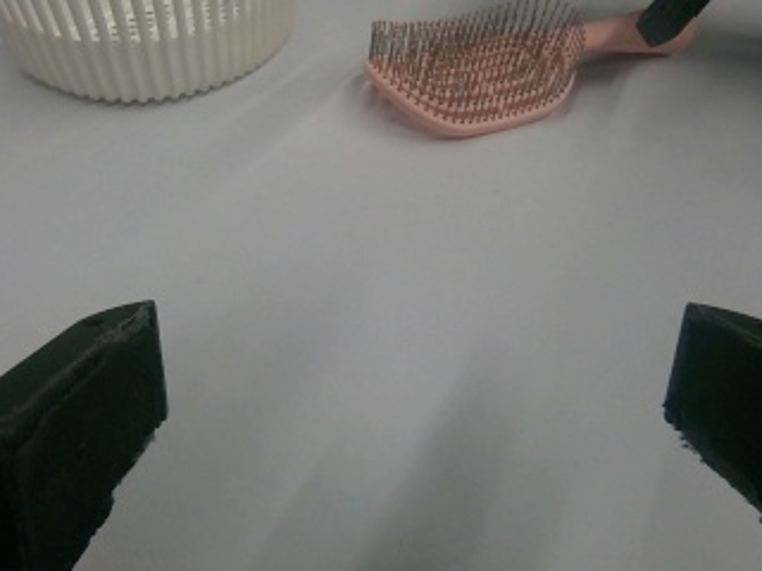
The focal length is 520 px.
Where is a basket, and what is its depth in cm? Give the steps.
Location: (144, 46)
Edges: (13, 51), (277, 51)
Size in the image = 277 - 13 = 264 px
Actual size ~ 11.9 cm
Depth = focal length * actual size / size in the image = 520 * 11.9 / 264 = 23.4 cm
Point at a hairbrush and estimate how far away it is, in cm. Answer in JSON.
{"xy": [477, 65], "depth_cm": 27.6}
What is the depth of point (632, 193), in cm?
24.2
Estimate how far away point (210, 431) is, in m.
0.151
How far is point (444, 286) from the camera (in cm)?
19.5
